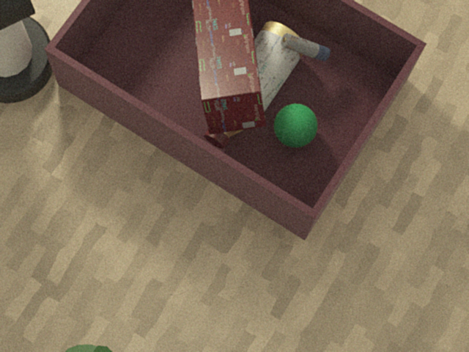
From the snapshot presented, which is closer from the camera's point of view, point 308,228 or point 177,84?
point 308,228

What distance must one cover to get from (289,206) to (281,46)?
222mm

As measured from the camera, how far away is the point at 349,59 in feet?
4.383

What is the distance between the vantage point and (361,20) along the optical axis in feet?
4.088

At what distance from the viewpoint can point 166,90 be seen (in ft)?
4.318

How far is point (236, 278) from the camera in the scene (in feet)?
4.117

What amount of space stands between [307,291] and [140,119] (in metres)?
0.296

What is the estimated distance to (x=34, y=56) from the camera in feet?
4.228

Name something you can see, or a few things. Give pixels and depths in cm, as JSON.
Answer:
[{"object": "ball", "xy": [295, 125], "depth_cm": 125.2}]

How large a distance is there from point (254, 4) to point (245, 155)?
0.213m

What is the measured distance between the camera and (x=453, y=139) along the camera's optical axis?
131.3 centimetres

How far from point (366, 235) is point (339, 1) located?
29.5cm

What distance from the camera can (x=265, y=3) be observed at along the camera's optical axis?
4.443 ft

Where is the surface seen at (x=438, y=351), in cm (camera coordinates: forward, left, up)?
(123.8, -25.1, -21.6)

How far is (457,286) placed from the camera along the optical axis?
49.64 inches

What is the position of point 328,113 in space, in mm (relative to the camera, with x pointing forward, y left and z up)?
(1315, -123, 82)

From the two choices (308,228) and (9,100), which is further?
(9,100)
